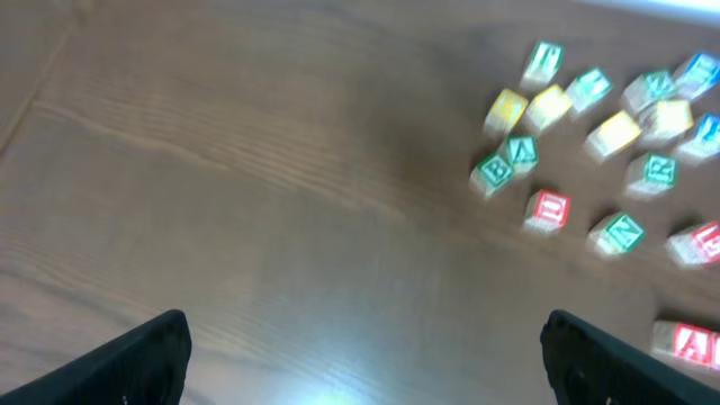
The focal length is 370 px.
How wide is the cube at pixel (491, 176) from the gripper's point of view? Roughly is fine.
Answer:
4 cm
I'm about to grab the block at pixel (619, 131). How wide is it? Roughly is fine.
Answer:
3 cm
